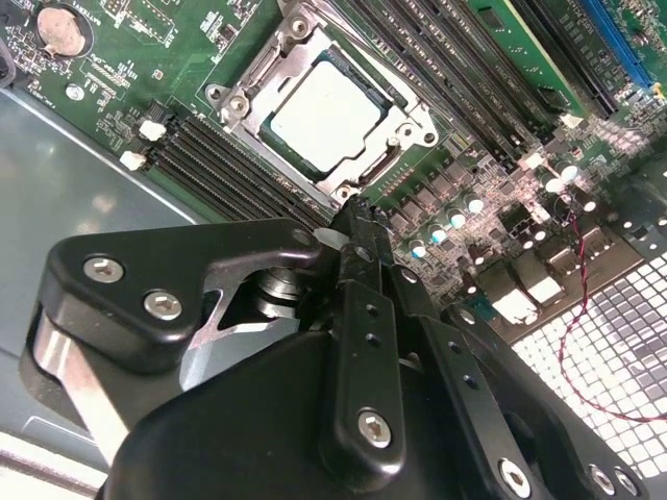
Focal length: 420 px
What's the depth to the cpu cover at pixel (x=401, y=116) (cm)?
roughly 19.9 centimetres
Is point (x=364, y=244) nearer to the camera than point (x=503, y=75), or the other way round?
point (x=364, y=244)
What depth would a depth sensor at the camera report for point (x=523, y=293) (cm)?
roughly 23.2 centimetres
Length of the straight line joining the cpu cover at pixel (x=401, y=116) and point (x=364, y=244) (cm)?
roughly 9.7 centimetres
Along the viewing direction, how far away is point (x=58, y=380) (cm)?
roughly 7.5 centimetres
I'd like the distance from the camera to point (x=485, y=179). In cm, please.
roughly 22.4 centimetres
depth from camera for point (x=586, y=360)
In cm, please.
roughly 20.3 centimetres
